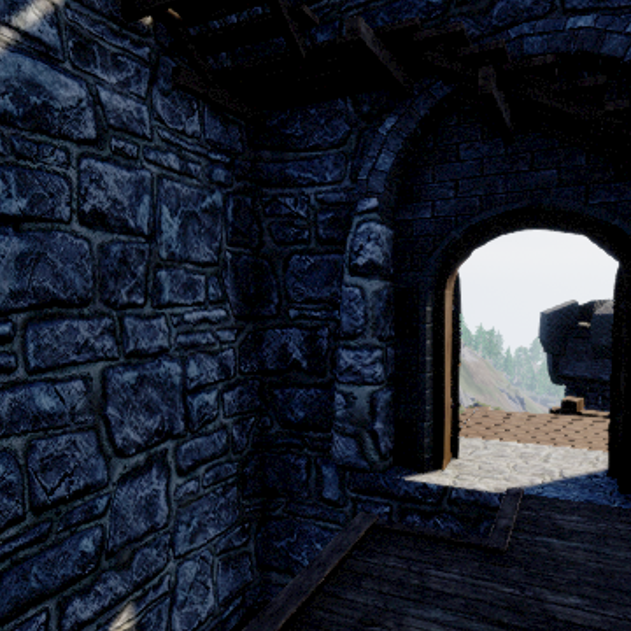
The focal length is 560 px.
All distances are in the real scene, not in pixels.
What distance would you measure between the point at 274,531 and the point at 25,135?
16.9 feet

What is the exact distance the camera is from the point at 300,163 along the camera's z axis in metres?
6.52

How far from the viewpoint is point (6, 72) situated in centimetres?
374

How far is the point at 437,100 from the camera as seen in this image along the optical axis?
5.81m

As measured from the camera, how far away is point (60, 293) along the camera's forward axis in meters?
4.13

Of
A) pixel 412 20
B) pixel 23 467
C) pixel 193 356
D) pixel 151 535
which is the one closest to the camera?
pixel 23 467

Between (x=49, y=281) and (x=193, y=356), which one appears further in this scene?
(x=193, y=356)

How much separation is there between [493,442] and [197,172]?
510cm

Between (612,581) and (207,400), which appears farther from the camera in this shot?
(207,400)

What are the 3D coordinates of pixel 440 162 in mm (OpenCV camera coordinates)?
(1300, -1625, 6306)

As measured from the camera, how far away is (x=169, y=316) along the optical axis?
5.32 meters

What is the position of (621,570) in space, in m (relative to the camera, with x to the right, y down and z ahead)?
(2.14, 1.82, 4.13)

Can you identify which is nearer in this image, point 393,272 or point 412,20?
point 412,20

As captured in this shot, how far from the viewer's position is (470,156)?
619 cm

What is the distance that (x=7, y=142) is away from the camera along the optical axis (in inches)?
147

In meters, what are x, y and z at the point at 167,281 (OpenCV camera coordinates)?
(-1.45, -0.32, 5.30)

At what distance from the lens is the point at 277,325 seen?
6.68 metres

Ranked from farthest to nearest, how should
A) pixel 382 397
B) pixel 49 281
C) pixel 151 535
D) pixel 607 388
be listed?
pixel 607 388 > pixel 382 397 > pixel 151 535 > pixel 49 281

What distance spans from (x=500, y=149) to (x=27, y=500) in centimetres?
546

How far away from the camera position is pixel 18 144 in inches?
150

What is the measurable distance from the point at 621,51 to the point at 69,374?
17.5 feet

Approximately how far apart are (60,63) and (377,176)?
3220 mm

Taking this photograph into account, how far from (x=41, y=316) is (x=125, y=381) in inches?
41.1
